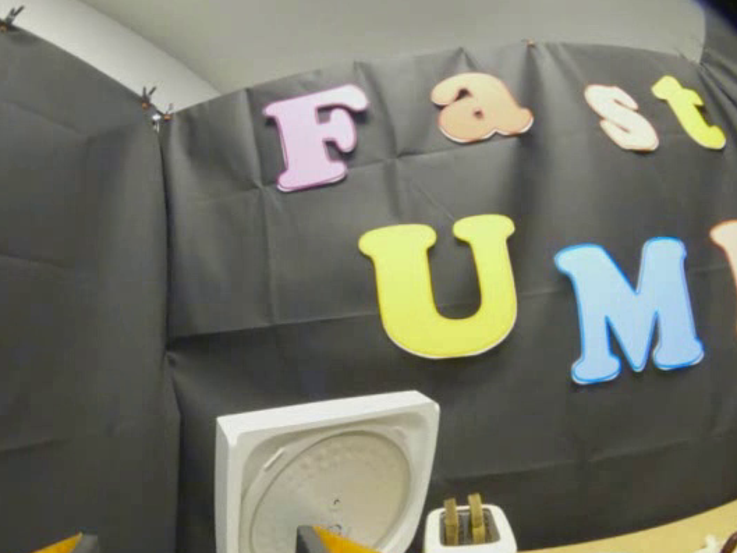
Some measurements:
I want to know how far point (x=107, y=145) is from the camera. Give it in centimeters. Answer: 104.6 cm
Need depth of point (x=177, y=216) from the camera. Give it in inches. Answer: 47.8 in
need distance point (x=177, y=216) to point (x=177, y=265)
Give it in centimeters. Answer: 17.9 cm
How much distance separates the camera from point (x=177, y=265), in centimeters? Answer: 115.9 cm
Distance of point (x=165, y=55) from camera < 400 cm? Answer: yep
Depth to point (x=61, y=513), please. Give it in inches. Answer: 23.3 in
